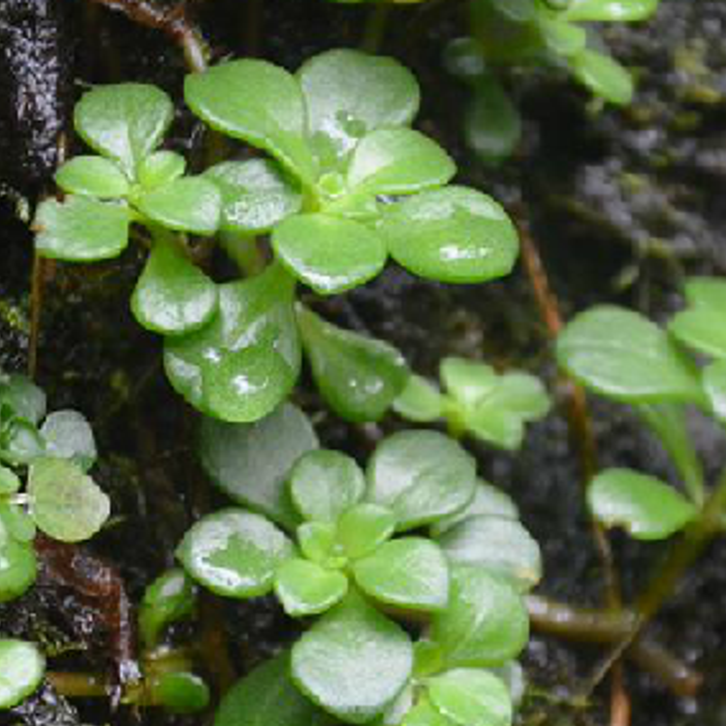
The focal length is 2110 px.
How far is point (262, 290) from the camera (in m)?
0.20
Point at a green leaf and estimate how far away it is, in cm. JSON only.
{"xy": [241, 351], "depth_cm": 19.5}
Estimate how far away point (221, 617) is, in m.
0.20
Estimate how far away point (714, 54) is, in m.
0.25
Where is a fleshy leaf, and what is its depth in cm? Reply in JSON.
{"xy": [625, 356], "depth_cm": 22.0}
